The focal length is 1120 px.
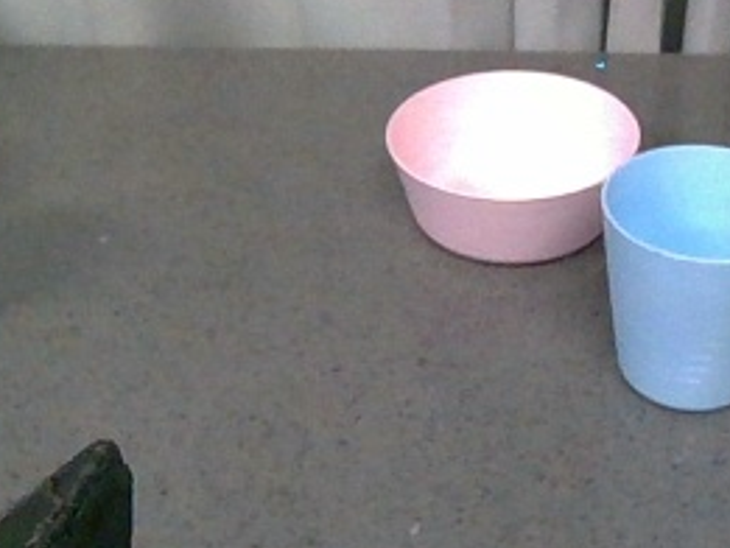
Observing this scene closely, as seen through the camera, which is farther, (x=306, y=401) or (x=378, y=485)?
(x=306, y=401)

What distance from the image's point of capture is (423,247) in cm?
54.2

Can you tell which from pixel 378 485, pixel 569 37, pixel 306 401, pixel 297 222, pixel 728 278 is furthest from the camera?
pixel 569 37

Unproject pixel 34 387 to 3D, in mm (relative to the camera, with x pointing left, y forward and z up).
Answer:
(135, 482, -46)

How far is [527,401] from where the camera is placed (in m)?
0.447

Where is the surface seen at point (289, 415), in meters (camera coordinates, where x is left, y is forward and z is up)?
(0.029, 0.452, -0.056)

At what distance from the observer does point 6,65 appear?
75.9 centimetres

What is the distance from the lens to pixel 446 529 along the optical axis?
0.397 metres

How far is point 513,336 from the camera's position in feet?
1.580

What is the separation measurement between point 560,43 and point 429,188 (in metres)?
0.243

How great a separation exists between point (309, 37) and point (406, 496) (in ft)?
1.348

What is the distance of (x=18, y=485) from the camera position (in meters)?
0.435

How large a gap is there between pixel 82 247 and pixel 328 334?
148 millimetres

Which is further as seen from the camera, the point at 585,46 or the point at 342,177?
the point at 585,46

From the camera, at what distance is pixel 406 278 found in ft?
1.718

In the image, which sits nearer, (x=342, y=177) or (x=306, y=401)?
(x=306, y=401)

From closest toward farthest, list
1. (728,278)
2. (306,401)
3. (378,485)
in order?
(728,278) → (378,485) → (306,401)

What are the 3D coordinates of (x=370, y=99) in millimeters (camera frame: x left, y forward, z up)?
(-4, 681, 107)

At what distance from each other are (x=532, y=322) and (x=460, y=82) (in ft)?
0.532

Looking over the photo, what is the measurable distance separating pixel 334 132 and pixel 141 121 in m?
0.117

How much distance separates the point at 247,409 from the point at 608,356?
15.0 cm

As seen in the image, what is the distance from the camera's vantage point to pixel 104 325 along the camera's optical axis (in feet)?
1.681

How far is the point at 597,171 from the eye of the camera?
0.551 m
